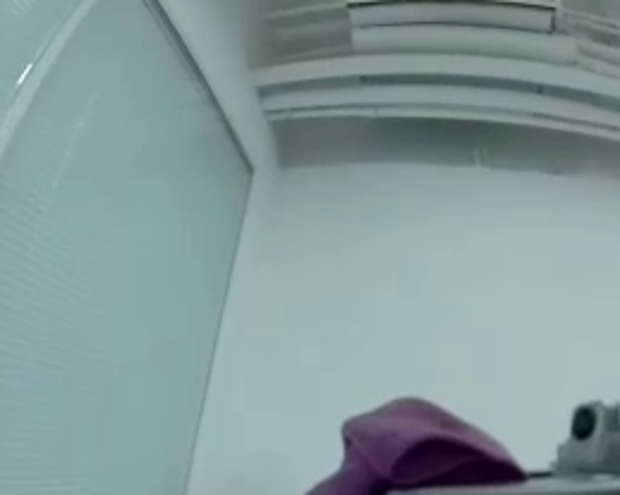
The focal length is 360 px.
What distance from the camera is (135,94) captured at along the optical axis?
1.069 m

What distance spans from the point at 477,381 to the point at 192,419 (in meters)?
1.195

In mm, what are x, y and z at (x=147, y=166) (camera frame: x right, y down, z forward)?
(-494, -282, 1114)

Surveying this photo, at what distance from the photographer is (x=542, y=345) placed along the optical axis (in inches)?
58.66

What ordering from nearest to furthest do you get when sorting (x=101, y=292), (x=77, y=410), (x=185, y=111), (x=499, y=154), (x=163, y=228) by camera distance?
(x=77, y=410), (x=101, y=292), (x=163, y=228), (x=185, y=111), (x=499, y=154)

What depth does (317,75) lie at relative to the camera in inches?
74.54

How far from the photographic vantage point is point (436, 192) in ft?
6.616

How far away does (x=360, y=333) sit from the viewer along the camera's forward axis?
1.588 m

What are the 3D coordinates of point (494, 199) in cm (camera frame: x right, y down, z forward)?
(94.9, -28.3, 195.1)

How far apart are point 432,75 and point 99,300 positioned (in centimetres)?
183.2

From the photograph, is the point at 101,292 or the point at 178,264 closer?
the point at 101,292

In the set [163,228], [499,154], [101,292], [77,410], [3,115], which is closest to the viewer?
[3,115]

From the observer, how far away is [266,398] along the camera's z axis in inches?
56.67

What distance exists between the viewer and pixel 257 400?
143.8cm

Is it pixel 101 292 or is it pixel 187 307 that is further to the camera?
pixel 187 307

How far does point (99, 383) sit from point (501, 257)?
1.776 meters

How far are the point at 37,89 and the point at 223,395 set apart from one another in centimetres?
127.0

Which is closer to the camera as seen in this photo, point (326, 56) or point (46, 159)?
point (46, 159)

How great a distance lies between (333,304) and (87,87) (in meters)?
1.271

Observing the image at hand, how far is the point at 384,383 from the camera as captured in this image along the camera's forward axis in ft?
4.755

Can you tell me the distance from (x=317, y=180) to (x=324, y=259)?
0.553 meters

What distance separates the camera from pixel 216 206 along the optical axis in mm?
1561

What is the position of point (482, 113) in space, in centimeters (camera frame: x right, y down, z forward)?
(85.9, -69.5, 188.6)
